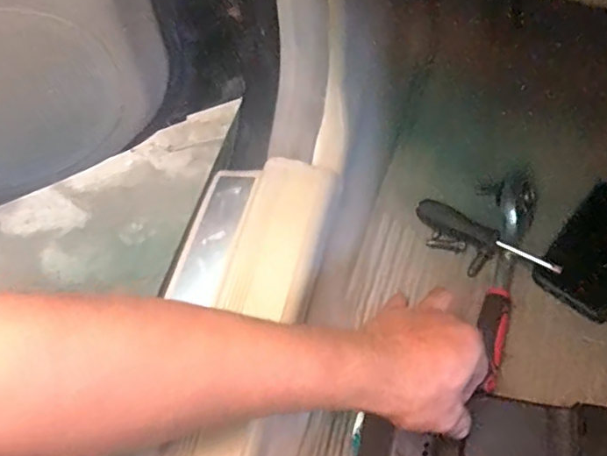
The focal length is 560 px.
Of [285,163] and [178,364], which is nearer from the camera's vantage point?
[178,364]

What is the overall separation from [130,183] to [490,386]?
633mm

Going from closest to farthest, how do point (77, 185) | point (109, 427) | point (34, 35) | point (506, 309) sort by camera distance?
point (109, 427) < point (34, 35) < point (506, 309) < point (77, 185)

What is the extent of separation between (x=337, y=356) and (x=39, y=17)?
0.266m

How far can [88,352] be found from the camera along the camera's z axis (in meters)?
0.264

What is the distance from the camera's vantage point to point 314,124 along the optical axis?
0.474 metres

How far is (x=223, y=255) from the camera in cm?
46.3

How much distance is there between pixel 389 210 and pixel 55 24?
0.336m

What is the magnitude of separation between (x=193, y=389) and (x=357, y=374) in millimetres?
93

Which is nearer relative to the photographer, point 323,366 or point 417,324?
point 323,366

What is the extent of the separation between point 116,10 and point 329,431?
34.0 centimetres

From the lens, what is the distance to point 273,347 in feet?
1.001

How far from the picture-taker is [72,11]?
1.156 ft

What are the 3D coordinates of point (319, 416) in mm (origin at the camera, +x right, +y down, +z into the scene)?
(13, 147, 442)

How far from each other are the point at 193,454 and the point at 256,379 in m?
0.106

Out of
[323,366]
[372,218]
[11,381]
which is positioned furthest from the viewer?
[372,218]

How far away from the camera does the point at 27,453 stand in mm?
271

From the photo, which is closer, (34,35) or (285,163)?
(34,35)

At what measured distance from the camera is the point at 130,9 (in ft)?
1.262

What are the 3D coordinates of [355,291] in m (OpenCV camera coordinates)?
(0.048, 0.058, 0.512)

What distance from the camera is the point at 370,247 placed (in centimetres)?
53.6

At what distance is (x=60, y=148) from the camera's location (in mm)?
429

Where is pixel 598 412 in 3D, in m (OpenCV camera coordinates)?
(0.232, 0.145, 0.426)
